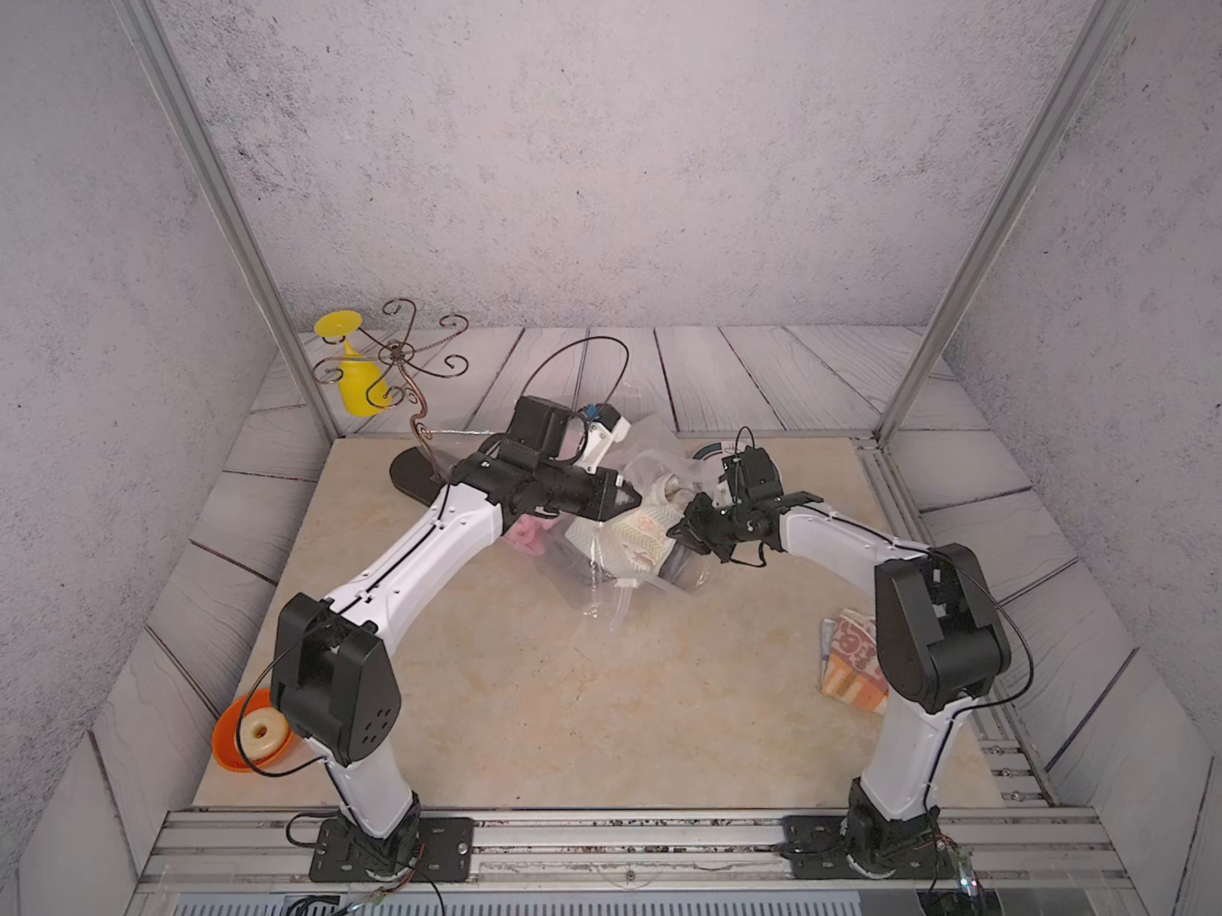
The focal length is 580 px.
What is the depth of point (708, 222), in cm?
93.3
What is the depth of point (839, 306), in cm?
104.9
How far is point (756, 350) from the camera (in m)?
1.121
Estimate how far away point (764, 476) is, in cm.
78.9
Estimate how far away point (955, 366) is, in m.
1.048
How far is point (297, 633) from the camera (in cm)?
46.0
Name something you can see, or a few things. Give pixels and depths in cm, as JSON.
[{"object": "red patterned cloth", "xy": [850, 671], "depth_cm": 87.2}, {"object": "yellow plastic goblet", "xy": [365, 389], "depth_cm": 85.0}, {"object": "brown wire jewellery stand", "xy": [391, 388], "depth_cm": 85.7}]
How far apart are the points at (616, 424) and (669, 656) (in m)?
0.405
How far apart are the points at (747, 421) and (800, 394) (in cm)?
11.9
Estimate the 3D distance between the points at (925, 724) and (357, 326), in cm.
91.6
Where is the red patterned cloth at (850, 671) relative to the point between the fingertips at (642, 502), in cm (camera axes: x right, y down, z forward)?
32.1, 25.7, 8.2
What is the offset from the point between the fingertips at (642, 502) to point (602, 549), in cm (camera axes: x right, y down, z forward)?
-5.3, 7.0, 4.0
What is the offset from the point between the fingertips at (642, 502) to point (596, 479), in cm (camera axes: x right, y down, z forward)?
-6.5, -3.1, -7.4
